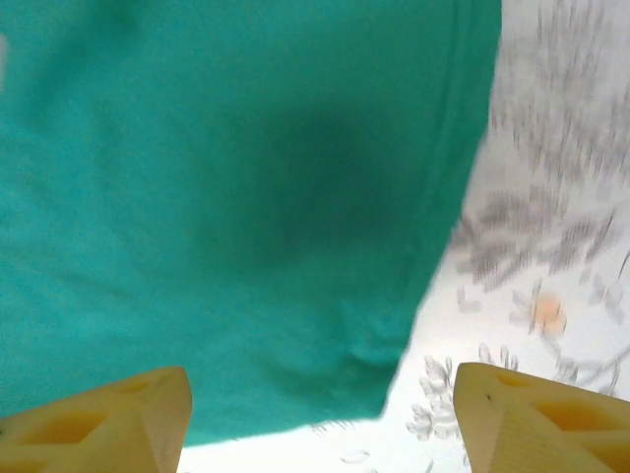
(1) Hey, is the white cloth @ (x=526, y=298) within 6 cm of your fingertips right now? Write 1 for yes and 0 for no.
Solution: 0
